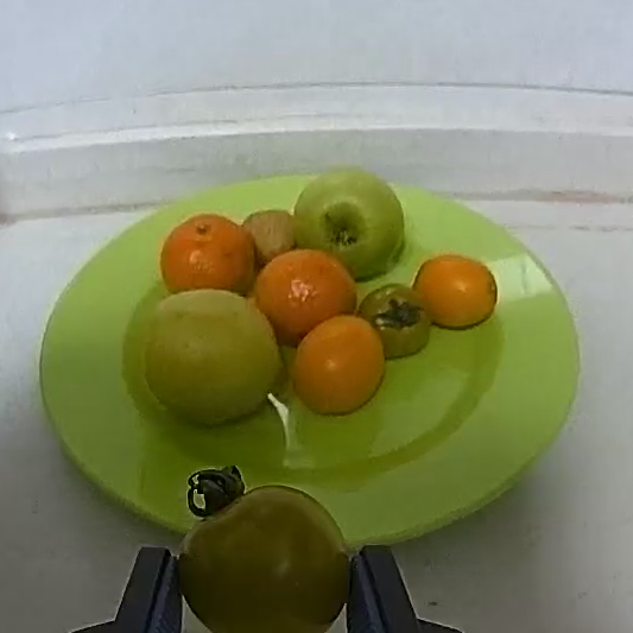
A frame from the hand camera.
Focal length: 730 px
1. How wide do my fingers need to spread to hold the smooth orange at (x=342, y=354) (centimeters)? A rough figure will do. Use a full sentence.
The breadth of the smooth orange at (x=342, y=354) is about 3 cm.
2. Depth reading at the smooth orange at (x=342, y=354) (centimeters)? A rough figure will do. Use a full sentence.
The smooth orange at (x=342, y=354) has a depth from the camera of 27 cm.
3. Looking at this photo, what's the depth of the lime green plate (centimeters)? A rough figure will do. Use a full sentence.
From the viewpoint of this photo, the lime green plate is 27 cm away.
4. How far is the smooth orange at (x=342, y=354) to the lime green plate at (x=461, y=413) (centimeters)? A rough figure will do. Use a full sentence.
The distance from the smooth orange at (x=342, y=354) to the lime green plate at (x=461, y=413) is 5 cm.
